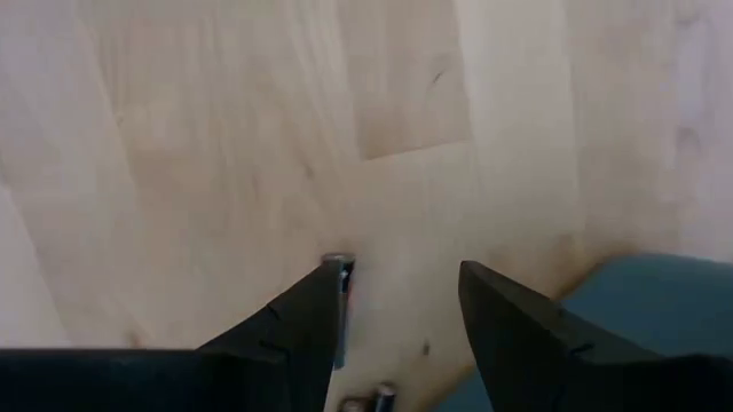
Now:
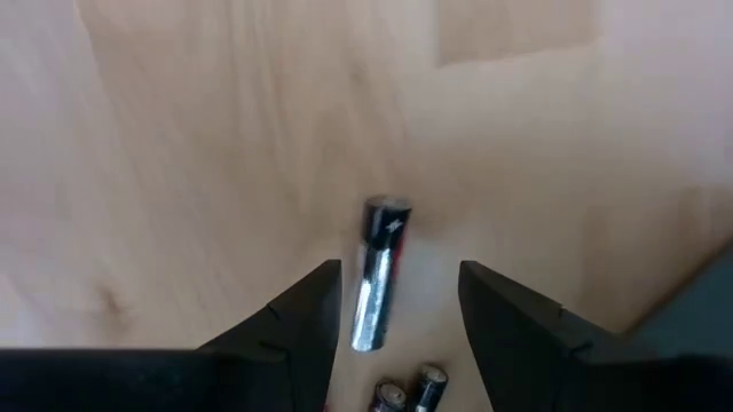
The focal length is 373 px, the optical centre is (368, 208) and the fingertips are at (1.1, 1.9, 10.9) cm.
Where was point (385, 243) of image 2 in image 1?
[339, 287]
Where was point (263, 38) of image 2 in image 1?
[242, 151]
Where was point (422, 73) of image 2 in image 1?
[353, 166]
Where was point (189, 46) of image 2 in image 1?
[193, 158]
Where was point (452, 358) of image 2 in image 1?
[400, 378]
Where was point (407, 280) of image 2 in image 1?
[357, 315]
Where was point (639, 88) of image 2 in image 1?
[512, 166]
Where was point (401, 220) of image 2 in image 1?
[347, 270]
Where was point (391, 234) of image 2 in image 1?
[342, 280]
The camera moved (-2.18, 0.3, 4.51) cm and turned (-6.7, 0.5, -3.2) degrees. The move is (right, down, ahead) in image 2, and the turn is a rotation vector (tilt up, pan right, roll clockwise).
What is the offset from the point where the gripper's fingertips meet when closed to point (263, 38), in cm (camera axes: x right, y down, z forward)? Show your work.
Match in image 1: (242, 151)
Lens distortion: small
Without the rotation = (242, 151) rotated by (6.7, -0.5, 3.2) degrees = (240, 98)
Disparity in y = 98 - 38 = 60 px
Pixels from centre = 98 - 208 = -110 px
Depth = (focal length × move down - pixels from centre × move ahead) / disparity = (373 × 0.3 - (-110) × 4.51) / 60 = (111.9 - (-496.1)) / 60 = 608 / 60 = 10.1 cm
Right of the camera = (x - centre x) × depth / focal length = (263 - 368) × 10.1 / 373 = -2.8 cm
Down from the camera = (y - centre y) × depth / focal length = (38 - 208) × 10.1 / 373 = -4.6 cm
From the fingertips = (right, down, depth) - fingertips = (-2.8, -4.6, 10.1) - (1.1, 1.9, 10.9) = (-3.9, -6.5, -0.8) cm
Between the fingers? no
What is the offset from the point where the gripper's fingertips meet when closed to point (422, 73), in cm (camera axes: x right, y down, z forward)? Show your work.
Match in image 1: (353, 166)
Lens distortion: small
Without the rotation = (353, 166) rotated by (6.7, -0.5, 3.2) degrees = (353, 120)
Disparity in x = 353 - 422 = -69 px
Pixels from centre = 353 - 368 = -15 px
Depth = (focal length × move right - pixels from centre × move ahead) / disparity = (373 × (-2.18) - (-15) × 4.51) / (-69) = (-813.14 - (-67.65)) / (-69) = -745.49 / (-69) = 10.8 cm
Right of the camera = (x - centre x) × depth / focal length = (422 - 368) × 10.8 / 373 = 1.6 cm
Down from the camera = (y - centre y) × depth / focal length = (73 - 208) × 10.8 / 373 = -3.9 cm
From the fingertips = (right, down, depth) - fingertips = (1.6, -3.9, 10.8) - (1.1, 1.9, 10.9) = (0.5, -5.8, -0.1) cm
Between the fingers? no
